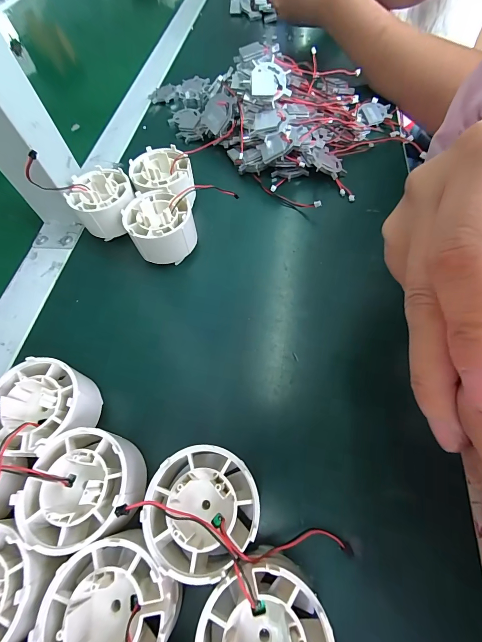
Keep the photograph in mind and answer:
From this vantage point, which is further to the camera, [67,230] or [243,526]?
[67,230]

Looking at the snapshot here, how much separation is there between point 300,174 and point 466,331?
246 mm

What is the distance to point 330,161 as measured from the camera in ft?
0.91

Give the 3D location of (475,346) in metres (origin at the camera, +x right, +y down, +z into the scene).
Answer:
(0.062, 0.007, 0.077)

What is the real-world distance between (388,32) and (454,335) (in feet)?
1.25

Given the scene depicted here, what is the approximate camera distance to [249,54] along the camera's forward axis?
10.80 inches

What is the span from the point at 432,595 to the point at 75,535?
0.18 meters

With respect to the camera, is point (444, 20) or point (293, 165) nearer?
point (293, 165)

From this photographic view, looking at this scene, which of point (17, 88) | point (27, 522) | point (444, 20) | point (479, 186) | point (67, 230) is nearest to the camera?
point (479, 186)

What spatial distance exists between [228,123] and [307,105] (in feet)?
0.26

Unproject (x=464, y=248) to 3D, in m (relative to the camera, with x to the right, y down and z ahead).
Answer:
(0.058, -0.019, 0.076)

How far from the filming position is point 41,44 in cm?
135.8

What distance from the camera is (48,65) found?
4.793 feet

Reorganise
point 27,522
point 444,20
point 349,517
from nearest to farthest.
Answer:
point 27,522, point 349,517, point 444,20

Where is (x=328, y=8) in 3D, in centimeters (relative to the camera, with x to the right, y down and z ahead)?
(10.0, -35.6, 33.2)

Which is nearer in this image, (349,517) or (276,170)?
(349,517)

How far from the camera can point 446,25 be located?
0.62m

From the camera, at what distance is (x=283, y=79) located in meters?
0.26

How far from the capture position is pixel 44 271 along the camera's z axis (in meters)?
0.25

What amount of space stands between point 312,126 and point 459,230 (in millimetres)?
249

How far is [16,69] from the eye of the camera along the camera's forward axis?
0.20 meters

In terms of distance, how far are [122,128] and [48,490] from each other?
37.9 centimetres

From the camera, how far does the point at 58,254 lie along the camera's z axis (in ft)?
0.84
